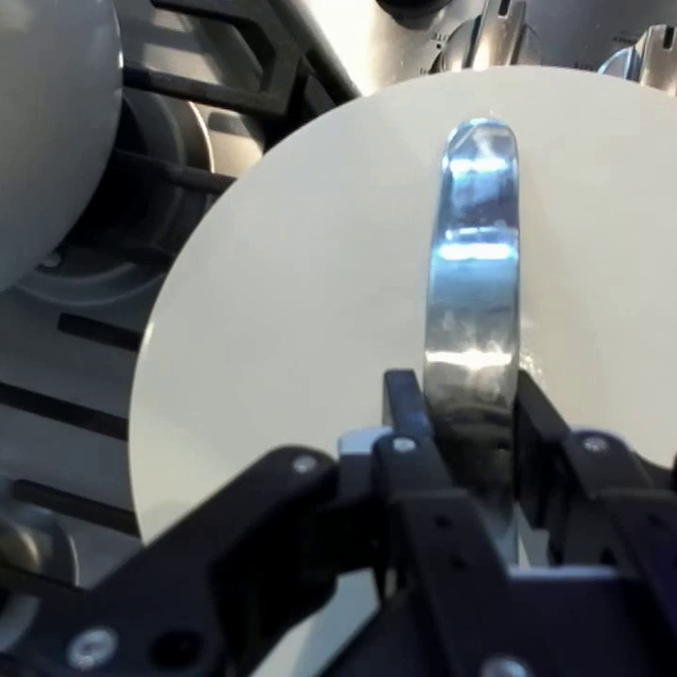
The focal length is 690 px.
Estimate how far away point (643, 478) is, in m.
0.115
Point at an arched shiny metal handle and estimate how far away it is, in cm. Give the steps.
Position in the image: (472, 316)
Edge pixels: (427, 303), (517, 307)
Apparent span = √((517 - 427)² + (307 - 303)²) = 90 px
Physical span ≈ 2.1 cm
Depth = focal length · physical span / apparent span = 690 · 2.1 / 90 = 16.1 cm
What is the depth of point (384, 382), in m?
0.161
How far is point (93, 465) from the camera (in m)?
0.346
